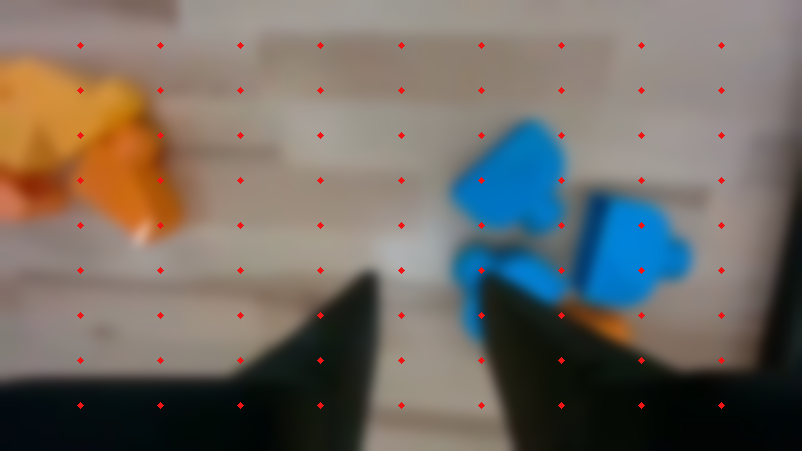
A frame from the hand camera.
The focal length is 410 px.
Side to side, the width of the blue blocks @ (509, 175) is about 0.060 m.
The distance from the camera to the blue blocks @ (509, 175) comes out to 0.235 m.
